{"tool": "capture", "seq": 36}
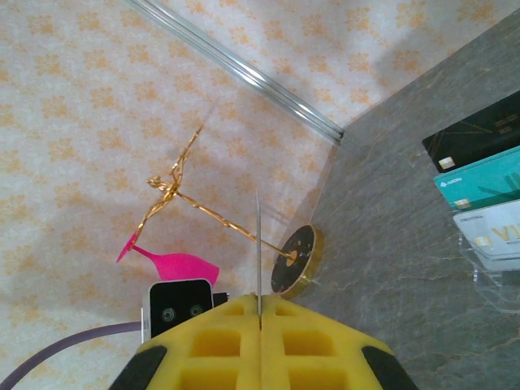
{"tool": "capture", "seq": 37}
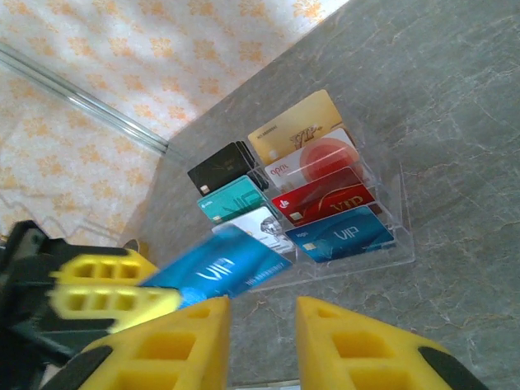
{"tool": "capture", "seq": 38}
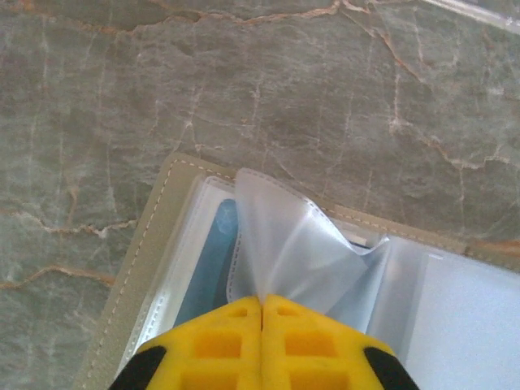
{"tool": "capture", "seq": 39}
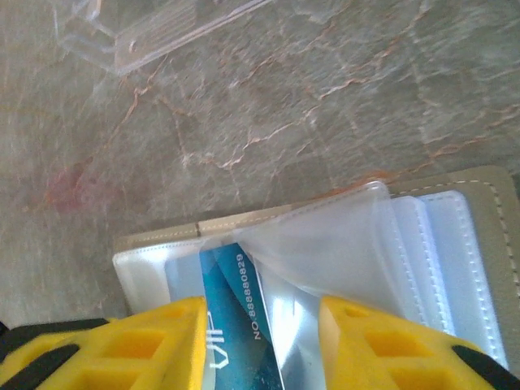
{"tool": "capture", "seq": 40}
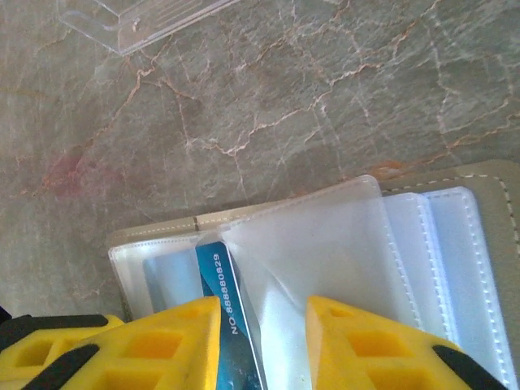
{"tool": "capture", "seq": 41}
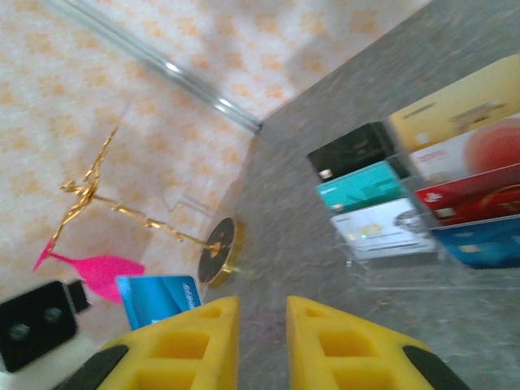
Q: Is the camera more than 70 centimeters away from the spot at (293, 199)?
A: No
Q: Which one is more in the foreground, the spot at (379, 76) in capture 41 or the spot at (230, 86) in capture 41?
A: The spot at (379, 76) in capture 41
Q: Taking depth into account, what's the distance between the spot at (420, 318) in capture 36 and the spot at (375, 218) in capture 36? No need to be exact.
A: About 19 centimeters
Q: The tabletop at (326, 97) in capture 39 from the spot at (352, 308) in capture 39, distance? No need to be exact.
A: About 6 centimeters
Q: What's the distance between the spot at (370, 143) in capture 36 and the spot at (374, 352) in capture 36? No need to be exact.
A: About 63 centimeters
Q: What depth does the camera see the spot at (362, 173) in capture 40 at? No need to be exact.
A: About 9 centimeters
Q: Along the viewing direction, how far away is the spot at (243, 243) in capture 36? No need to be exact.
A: About 74 centimeters
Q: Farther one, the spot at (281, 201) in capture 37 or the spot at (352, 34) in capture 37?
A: The spot at (352, 34) in capture 37
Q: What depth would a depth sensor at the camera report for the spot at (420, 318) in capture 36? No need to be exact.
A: About 33 centimeters
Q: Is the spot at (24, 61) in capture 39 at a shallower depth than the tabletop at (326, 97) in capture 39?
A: No
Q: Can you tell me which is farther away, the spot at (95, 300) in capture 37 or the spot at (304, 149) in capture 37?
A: The spot at (304, 149) in capture 37
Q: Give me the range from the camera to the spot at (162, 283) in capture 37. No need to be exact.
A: About 18 centimeters
